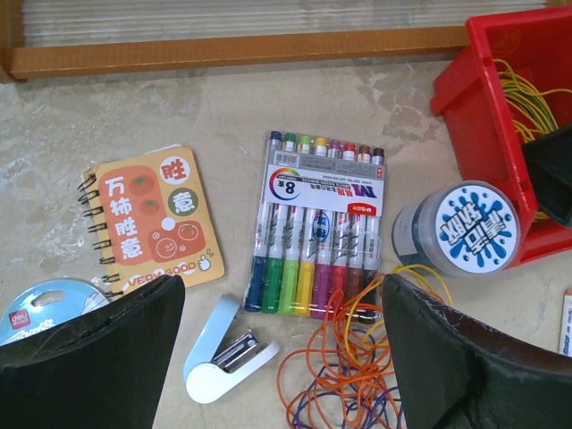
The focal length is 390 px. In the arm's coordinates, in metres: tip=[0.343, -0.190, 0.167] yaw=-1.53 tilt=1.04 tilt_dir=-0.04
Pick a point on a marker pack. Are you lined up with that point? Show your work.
Marker pack: pixel (315, 259)
Going straight down, the gripper lands at: (264, 289)
Offset right in the picture: about 0.039 m
Offset up in the picture: about 0.022 m
Picture right, in the arm's axes = (cos(yaw), sin(yaw)) = (cos(-1.53), sin(-1.53)) = (0.041, -0.999)
Picture up, in the arm's axes = (-sin(yaw), cos(yaw)) = (0.999, 0.041)
Move = offset right * picture right + offset up * picture up = 0.039 * (0.041, -0.999) + 0.022 * (0.999, 0.041) = (0.024, -0.038) m
Goal = tip + move = (0.343, -0.190) + (0.024, -0.038) = (0.367, -0.228) m
Distance to move = sqrt(0.024^2 + (-0.038)^2) = 0.045 m
Lined up (within 0.02 m)? 0.045 >= 0.02, so no
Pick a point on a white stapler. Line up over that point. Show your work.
White stapler: pixel (215, 373)
Going straight down, the gripper lands at: (264, 289)
Offset right in the picture: about -0.032 m
Offset up in the picture: about -0.056 m
Picture right, in the arm's axes = (cos(yaw), sin(yaw)) = (cos(-1.53), sin(-1.53)) = (0.041, -0.999)
Picture up, in the arm's axes = (-sin(yaw), cos(yaw)) = (0.999, 0.041)
Move = offset right * picture right + offset up * picture up = -0.032 * (0.041, -0.999) + (-0.056) * (0.999, 0.041) = (-0.057, 0.030) m
Goal = tip + move = (0.343, -0.190) + (-0.057, 0.030) = (0.286, -0.160) m
Distance to move = sqrt((-0.057)^2 + 0.030^2) = 0.064 m
Lined up already (within 0.02 m)? 0.064 >= 0.02, so no
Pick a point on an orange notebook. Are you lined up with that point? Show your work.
Orange notebook: pixel (141, 191)
Going straight down, the gripper lands at: (264, 289)
Offset right in the picture: about -0.091 m
Offset up in the picture: about 0.070 m
Picture right, in the arm's axes = (cos(yaw), sin(yaw)) = (cos(-1.53), sin(-1.53)) = (0.041, -0.999)
Picture up, in the arm's axes = (-sin(yaw), cos(yaw)) = (0.999, 0.041)
Move = offset right * picture right + offset up * picture up = -0.091 * (0.041, -0.999) + 0.070 * (0.999, 0.041) = (0.066, 0.094) m
Goal = tip + move = (0.343, -0.190) + (0.066, 0.094) = (0.409, -0.096) m
Distance to move = sqrt(0.066^2 + 0.094^2) = 0.115 m
Lined up (within 0.02 m)? 0.115 >= 0.02, so no
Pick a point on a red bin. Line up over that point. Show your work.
Red bin: pixel (559, 44)
Going straight down, the gripper lands at: (264, 289)
Offset right in the picture: about 0.235 m
Offset up in the picture: about 0.196 m
Picture right, in the arm's axes = (cos(yaw), sin(yaw)) = (cos(-1.53), sin(-1.53)) = (0.041, -0.999)
Picture up, in the arm's axes = (-sin(yaw), cos(yaw)) = (0.999, 0.041)
Move = offset right * picture right + offset up * picture up = 0.235 * (0.041, -0.999) + 0.196 * (0.999, 0.041) = (0.205, -0.227) m
Goal = tip + move = (0.343, -0.190) + (0.205, -0.227) = (0.548, -0.417) m
Distance to move = sqrt(0.205^2 + (-0.227)^2) = 0.306 m
Lined up already (within 0.02 m)? 0.306 >= 0.02, so no
